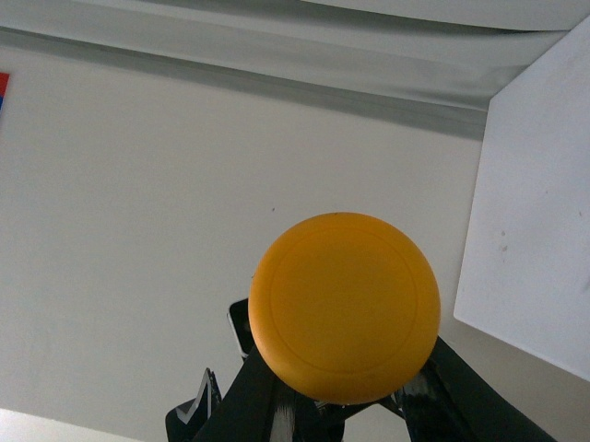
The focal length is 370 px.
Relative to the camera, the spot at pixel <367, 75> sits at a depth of 705 mm.
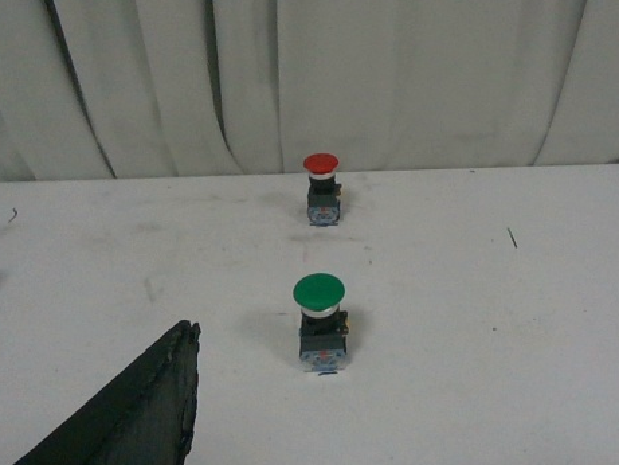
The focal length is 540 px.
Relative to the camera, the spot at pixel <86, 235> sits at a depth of 624 mm.
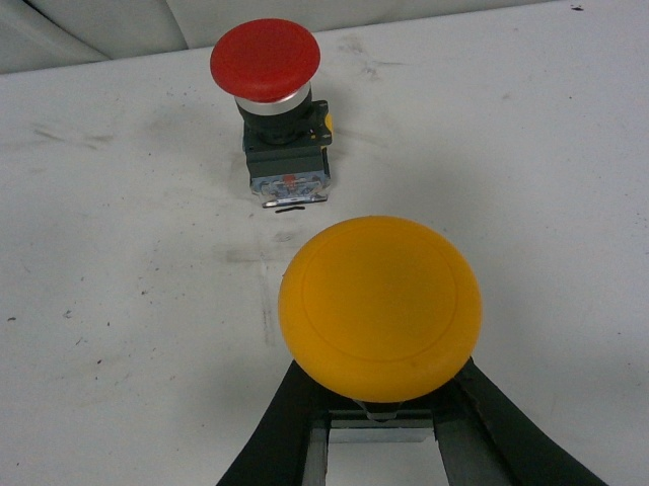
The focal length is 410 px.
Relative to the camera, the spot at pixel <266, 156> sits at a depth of 166 mm.
